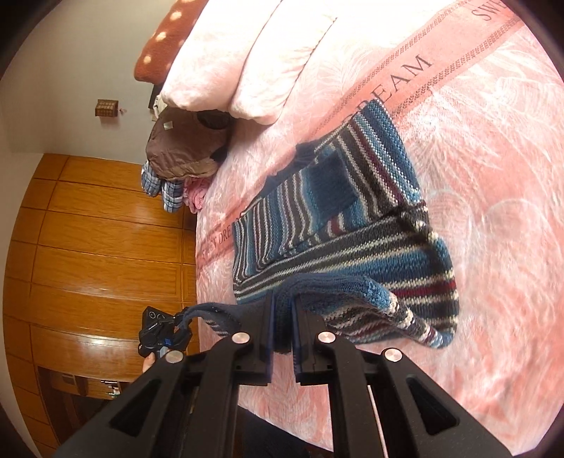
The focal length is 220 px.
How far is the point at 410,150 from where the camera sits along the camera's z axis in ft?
0.770

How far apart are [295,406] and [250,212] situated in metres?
0.475

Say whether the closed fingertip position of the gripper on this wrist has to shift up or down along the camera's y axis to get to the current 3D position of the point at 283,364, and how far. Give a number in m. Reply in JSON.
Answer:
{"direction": "down", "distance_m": 0.223}

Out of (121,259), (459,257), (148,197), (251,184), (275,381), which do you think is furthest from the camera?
(148,197)

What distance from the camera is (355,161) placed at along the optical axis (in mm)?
292

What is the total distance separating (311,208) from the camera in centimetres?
36.4

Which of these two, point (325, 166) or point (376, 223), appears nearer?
point (376, 223)

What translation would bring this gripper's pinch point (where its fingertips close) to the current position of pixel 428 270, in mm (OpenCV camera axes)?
(160, -2, 68)

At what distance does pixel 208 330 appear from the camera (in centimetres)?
82.9

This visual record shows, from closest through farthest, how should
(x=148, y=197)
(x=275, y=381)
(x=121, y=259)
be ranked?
1. (x=275, y=381)
2. (x=121, y=259)
3. (x=148, y=197)

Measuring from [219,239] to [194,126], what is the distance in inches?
19.85

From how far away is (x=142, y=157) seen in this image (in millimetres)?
2008

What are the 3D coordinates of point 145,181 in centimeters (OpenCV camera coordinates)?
(-78.6, -33.0, 101.1)

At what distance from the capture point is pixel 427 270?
0.651 ft

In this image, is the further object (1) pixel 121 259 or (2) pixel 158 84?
(1) pixel 121 259

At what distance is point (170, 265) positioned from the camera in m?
1.983

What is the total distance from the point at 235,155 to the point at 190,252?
1677 mm

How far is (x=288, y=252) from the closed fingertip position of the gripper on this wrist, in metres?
0.281

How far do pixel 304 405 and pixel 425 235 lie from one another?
369 mm

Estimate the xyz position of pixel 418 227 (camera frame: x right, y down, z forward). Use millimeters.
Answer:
(149, -13, 204)

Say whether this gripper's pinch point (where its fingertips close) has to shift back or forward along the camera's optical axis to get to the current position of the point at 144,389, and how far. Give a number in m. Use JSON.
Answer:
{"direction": "back", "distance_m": 0.083}

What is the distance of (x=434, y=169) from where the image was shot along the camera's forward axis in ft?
0.680

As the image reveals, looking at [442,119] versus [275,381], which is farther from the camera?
[275,381]

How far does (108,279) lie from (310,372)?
2208 mm

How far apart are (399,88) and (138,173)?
267.9 cm

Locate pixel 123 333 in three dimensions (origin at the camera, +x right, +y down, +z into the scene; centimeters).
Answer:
(-144.3, 84.6, 141.4)

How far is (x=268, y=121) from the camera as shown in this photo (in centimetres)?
54.8
